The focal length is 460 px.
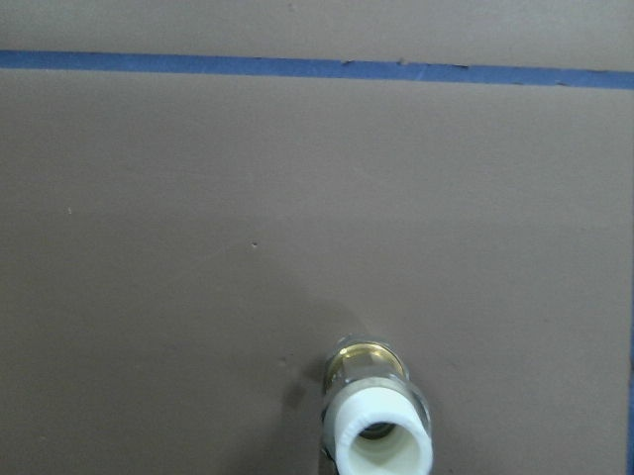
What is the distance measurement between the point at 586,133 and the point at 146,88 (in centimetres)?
24.0

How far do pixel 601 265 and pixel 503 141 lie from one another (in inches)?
3.42

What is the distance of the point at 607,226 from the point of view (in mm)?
251

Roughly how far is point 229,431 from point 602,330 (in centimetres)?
21.1

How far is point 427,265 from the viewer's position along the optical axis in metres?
0.250

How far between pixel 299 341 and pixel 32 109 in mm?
191

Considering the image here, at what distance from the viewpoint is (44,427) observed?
0.248 meters

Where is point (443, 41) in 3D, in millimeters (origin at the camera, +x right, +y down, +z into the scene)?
(68, -108, 249)

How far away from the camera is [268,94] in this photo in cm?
24.8

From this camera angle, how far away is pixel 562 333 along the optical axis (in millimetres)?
251

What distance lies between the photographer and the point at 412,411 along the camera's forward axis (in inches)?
6.41

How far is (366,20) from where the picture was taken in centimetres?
24.9

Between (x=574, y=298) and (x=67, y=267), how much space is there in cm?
27.5

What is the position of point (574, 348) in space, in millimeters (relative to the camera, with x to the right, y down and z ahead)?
(140, 59, 251)

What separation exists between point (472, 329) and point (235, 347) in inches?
5.07

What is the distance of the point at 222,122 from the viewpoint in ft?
0.814

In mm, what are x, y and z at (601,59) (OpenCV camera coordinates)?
(155, -98, 250)

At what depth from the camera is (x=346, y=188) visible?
249 millimetres
